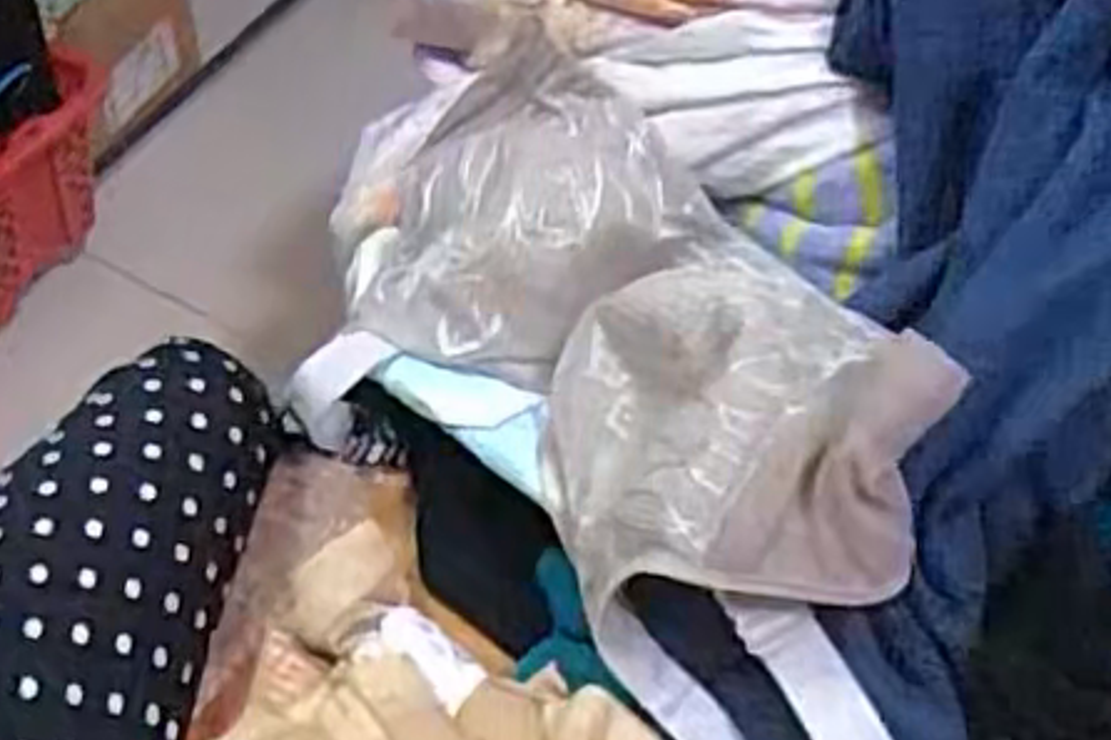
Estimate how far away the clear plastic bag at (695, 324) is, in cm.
62.3
